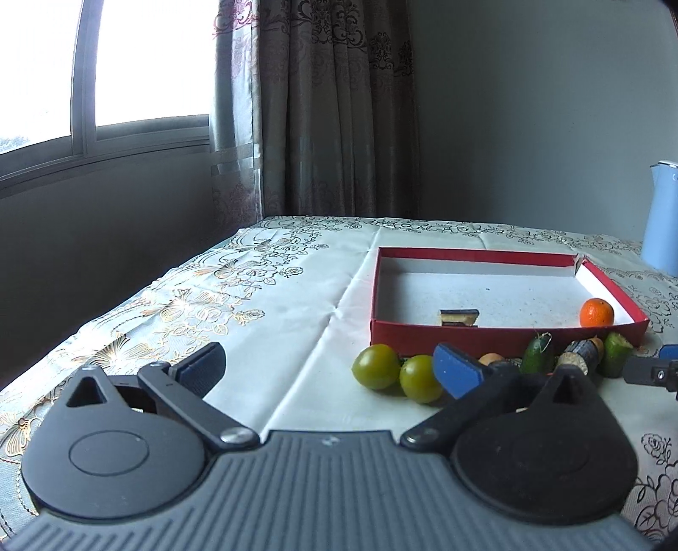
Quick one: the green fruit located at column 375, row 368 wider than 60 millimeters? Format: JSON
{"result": false}
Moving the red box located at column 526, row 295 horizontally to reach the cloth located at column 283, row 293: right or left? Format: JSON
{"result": "left"}
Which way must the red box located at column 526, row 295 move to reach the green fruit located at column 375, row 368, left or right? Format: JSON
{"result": "left"}
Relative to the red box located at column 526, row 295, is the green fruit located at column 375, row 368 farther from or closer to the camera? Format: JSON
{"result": "closer"}
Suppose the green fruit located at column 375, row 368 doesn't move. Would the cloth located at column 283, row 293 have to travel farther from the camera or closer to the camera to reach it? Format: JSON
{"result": "closer"}
